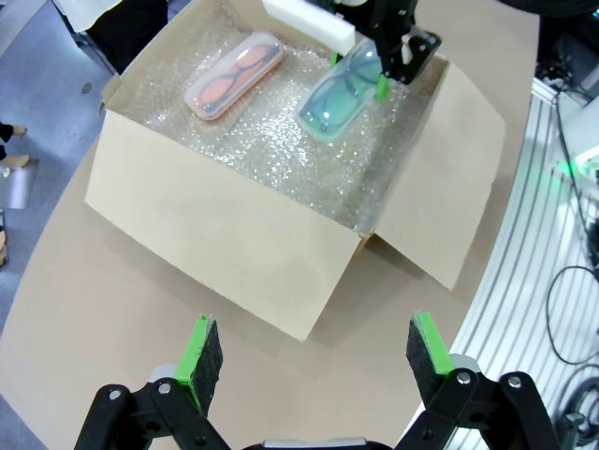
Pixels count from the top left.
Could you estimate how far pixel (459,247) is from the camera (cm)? Somewhere near 33.8 cm.
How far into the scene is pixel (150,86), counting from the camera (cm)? The camera is 41.0 cm from pixel (150,86).
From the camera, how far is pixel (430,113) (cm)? Estimated at 32.7 cm.
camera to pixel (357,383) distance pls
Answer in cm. 37.0 cm or so.
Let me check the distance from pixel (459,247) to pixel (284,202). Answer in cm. Somewhere around 19.1 cm.
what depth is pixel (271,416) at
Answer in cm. Maybe 36.6 cm.
